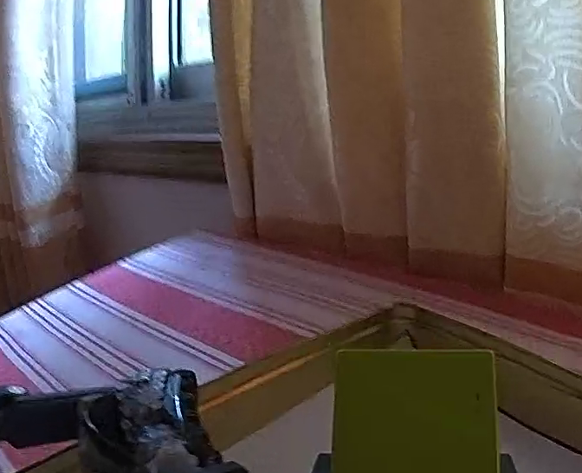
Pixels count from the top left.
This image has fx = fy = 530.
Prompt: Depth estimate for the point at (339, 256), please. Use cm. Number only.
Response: 53.9

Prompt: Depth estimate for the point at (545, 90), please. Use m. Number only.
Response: 0.337

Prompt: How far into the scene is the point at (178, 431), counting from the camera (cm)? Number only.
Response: 16.5

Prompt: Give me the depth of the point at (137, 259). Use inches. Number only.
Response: 23.2

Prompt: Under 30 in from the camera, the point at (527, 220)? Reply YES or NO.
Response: YES

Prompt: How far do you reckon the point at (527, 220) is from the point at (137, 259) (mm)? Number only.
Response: 413

